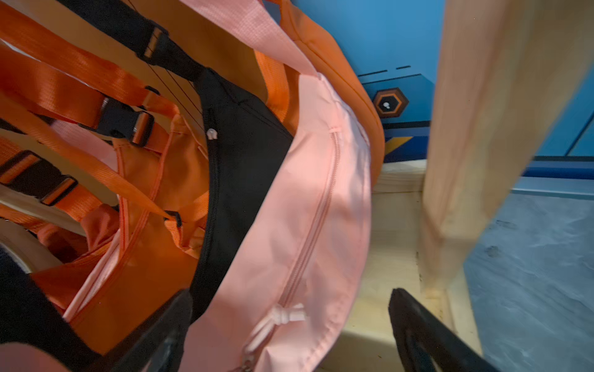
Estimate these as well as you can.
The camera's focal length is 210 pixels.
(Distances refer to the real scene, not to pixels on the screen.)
> Give me the direct distance from the spot at pixel [47, 250] to the spot at pixel [374, 304]. A rough figure will do. Answer in a sentence.
The estimated distance from the spot at pixel [374, 304] to the spot at pixel [47, 250] is 492 mm.
> Which is nearer to us in this shot, the spot at pixel [46, 176] or the spot at pixel [47, 250]? Answer in a sentence.
Of the spot at pixel [46, 176] and the spot at pixel [47, 250], the one in front from the camera's view is the spot at pixel [46, 176].
> Tell me the distance from the viewpoint to the spot at pixel [91, 283]. A rough figure will do. Answer in a sentence.
The spot at pixel [91, 283] appears at a camera distance of 250 mm.
> Which is closer to the camera if you compare the spot at pixel [160, 236] and the spot at pixel [467, 129]? Answer in a sentence.
Checking the spot at pixel [160, 236] against the spot at pixel [467, 129], the one with less depth is the spot at pixel [467, 129].
> camera to the spot at pixel [197, 136] distance pls
A rough figure will do. Answer in a sentence.
The estimated depth of the spot at pixel [197, 136] from the camera is 289 mm.
> How far is it from the spot at pixel [160, 236] over to the spot at pixel [467, 129]? A rough figure will do. Answer in a sentence.
The spot at pixel [160, 236] and the spot at pixel [467, 129] are 294 mm apart.
> In this image, is the spot at pixel [374, 304] over 400 mm away from the camera?
No.
